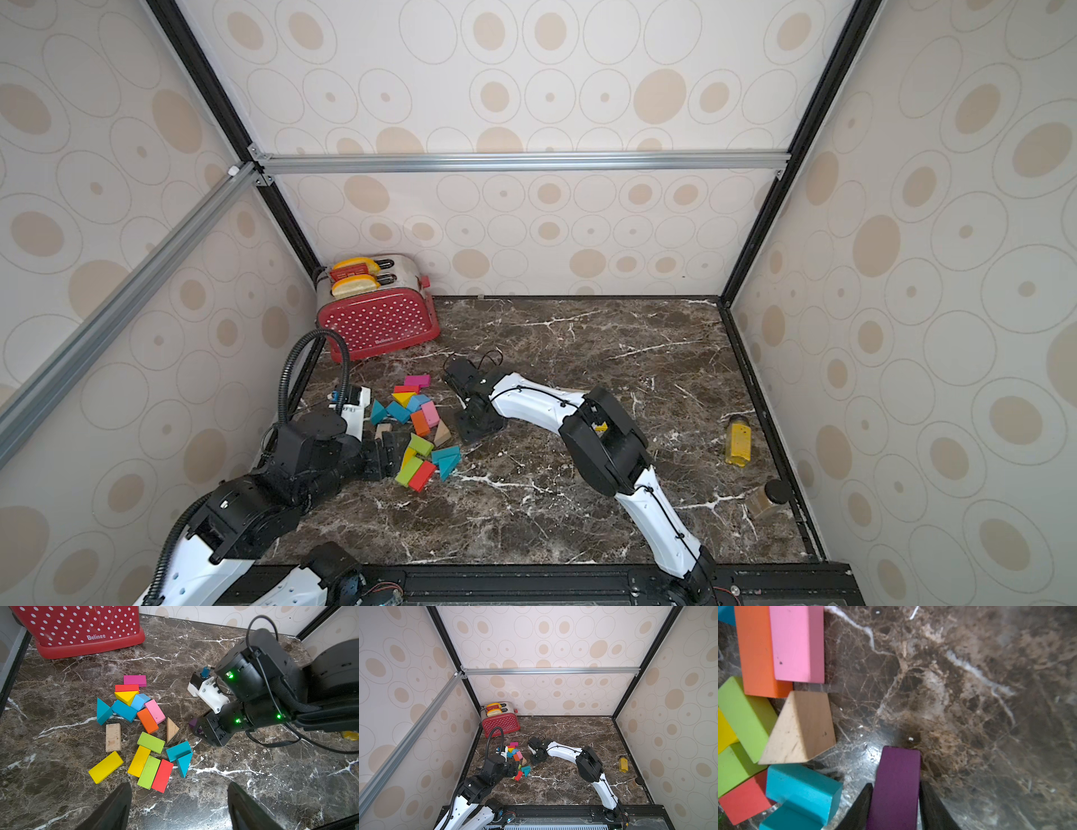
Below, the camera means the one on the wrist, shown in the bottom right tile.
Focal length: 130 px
Should the jaws be shifted right to match up with the wood wedge at (801, 728)?
Answer:
nope
